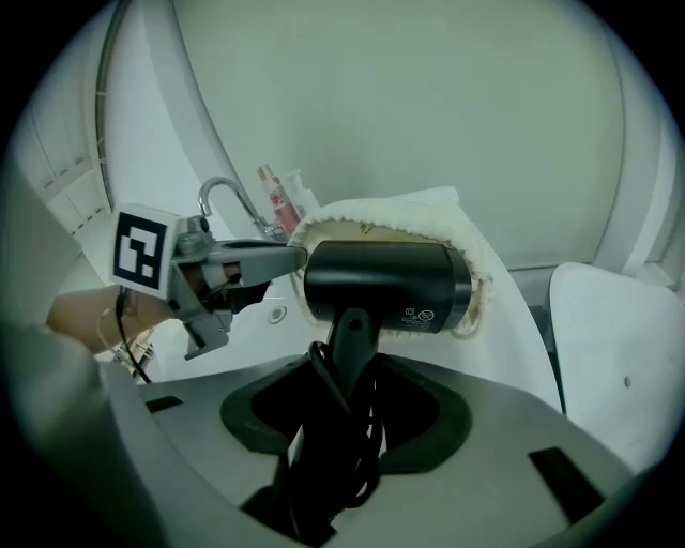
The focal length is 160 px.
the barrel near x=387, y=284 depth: 108 millimeters
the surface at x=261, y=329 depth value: 303 millimeters
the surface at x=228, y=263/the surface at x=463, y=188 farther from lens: the surface at x=463, y=188
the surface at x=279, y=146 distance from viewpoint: 454 millimeters
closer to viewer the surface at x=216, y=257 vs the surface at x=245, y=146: the surface at x=216, y=257
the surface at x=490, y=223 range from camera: 417 millimeters
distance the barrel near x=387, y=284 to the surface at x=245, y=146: 747 millimeters
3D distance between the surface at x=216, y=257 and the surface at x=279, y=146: 559 millimeters
